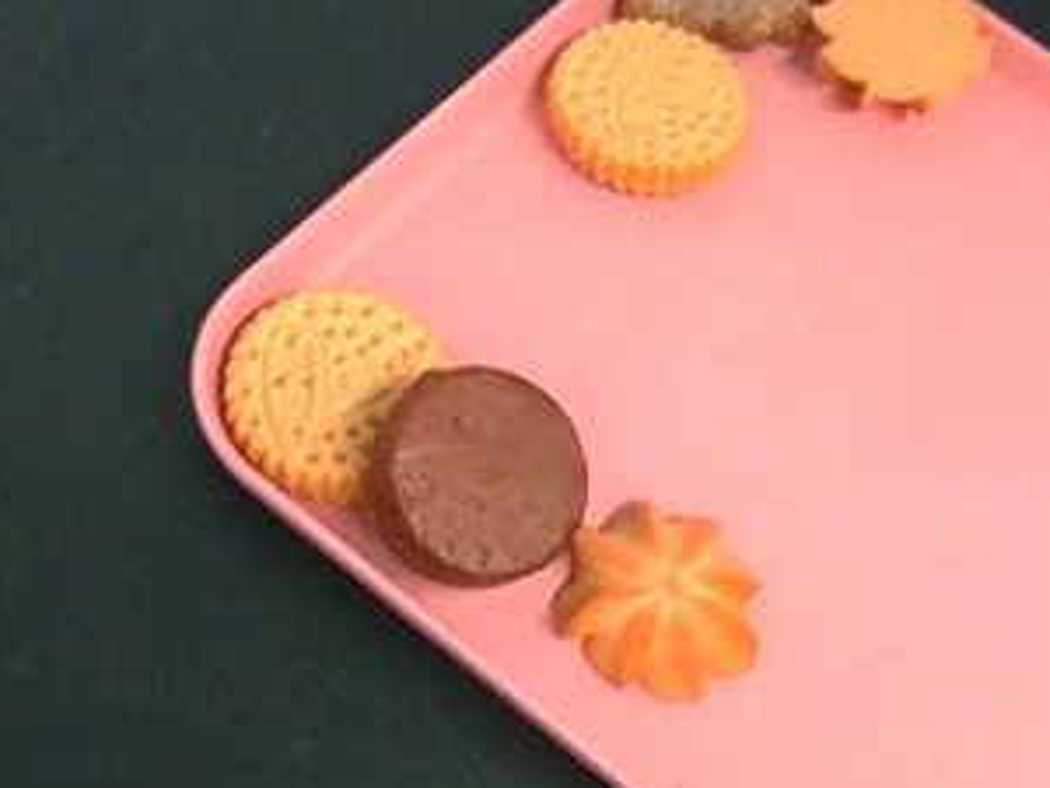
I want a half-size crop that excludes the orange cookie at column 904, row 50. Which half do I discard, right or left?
Right

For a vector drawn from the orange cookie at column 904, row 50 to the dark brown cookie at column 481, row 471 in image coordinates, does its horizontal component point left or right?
Left

